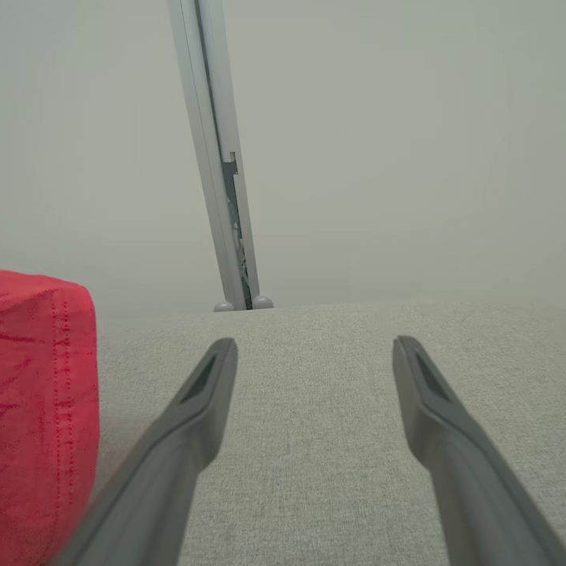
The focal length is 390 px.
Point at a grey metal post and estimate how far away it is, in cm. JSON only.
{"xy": [216, 158], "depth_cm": 63.9}
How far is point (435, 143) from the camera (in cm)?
63.8
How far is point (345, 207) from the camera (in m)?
0.69
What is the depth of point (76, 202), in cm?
65.4
